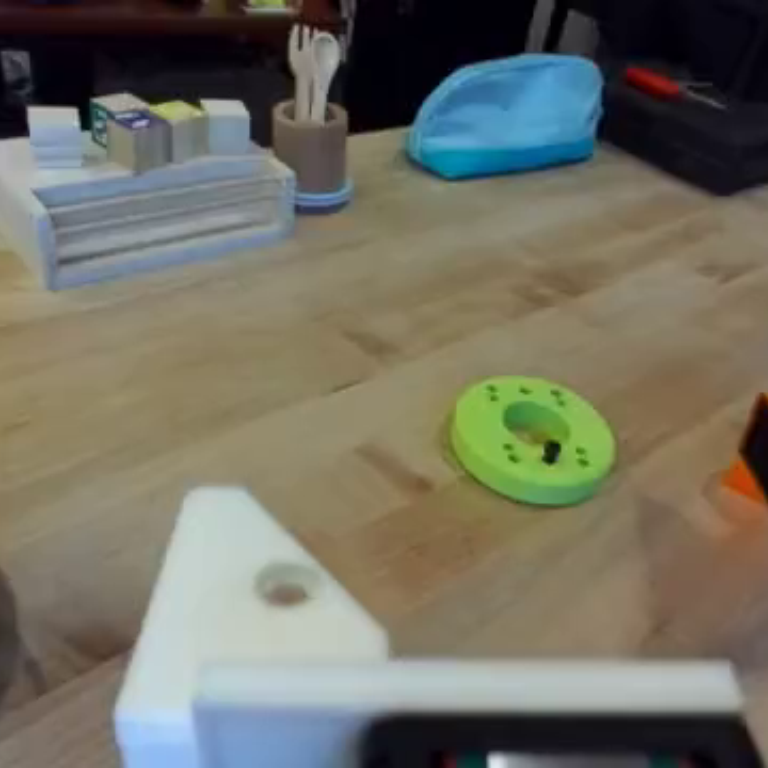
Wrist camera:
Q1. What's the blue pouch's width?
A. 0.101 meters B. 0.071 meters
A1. A

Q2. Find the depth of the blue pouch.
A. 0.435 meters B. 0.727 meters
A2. B

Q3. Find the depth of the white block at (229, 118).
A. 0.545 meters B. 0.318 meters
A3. A

